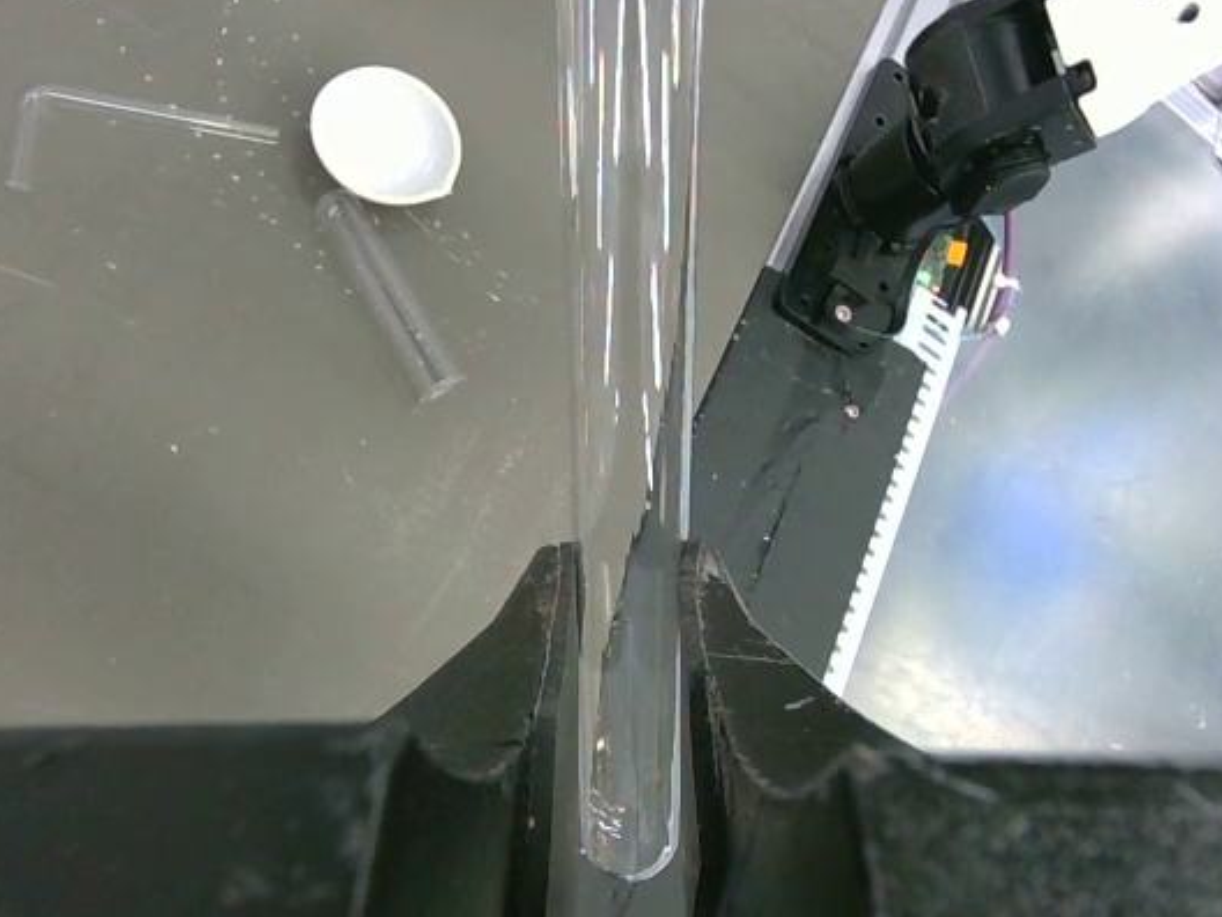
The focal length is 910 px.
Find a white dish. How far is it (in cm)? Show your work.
Location: (387, 140)
Edge pixels: (311, 136), (459, 136)
Size in the image = 459 - 311 = 148 px
Real size ~ 6.5 cm
Depth = focal length * real size / size in the image = 910 * 6.5 / 148 = 40.0 cm
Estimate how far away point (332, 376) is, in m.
0.387
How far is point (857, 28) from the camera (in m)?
0.563
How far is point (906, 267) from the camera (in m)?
0.516
